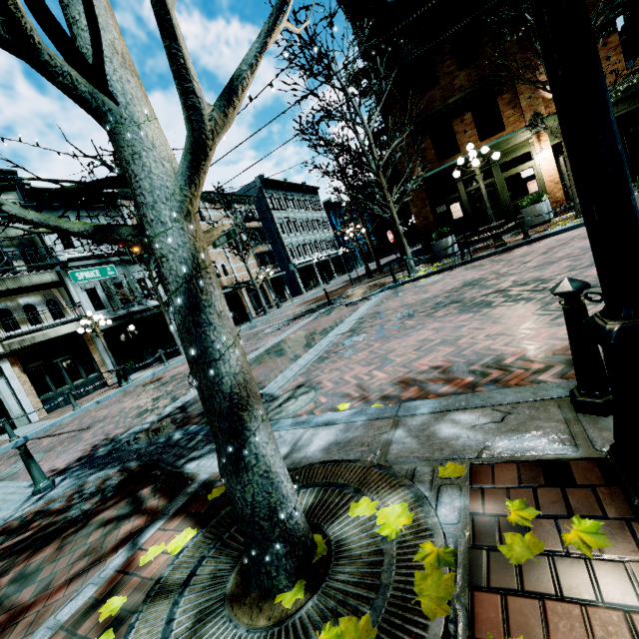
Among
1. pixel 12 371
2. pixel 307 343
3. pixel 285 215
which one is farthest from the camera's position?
pixel 285 215

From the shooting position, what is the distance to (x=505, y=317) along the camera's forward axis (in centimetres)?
480

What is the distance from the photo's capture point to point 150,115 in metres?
1.83

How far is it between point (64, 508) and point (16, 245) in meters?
18.1

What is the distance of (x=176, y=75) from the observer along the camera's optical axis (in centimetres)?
138

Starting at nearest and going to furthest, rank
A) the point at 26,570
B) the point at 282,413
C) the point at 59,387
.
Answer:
the point at 26,570
the point at 282,413
the point at 59,387

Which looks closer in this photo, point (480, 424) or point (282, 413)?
point (480, 424)

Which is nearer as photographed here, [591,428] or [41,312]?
[591,428]

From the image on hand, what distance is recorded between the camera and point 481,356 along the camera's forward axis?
3.81 metres

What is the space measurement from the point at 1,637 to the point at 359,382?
380cm

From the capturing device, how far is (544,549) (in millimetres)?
1430

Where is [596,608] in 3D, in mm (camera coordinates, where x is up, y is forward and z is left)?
(-1058, 1170, -1015)

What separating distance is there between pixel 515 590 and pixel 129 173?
271cm

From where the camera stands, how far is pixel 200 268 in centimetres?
176

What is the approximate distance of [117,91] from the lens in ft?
5.73

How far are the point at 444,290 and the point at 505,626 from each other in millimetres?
8006

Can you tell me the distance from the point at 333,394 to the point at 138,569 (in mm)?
2701

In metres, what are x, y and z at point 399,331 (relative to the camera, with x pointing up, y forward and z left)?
(-0.24, 6.23, -1.57)

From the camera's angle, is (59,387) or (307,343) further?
(59,387)

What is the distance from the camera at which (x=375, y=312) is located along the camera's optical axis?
30.4 feet

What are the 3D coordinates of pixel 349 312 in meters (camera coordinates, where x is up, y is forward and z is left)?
(0.26, 11.09, -1.06)

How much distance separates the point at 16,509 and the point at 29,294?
1581 cm

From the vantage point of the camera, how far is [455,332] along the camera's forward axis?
496cm
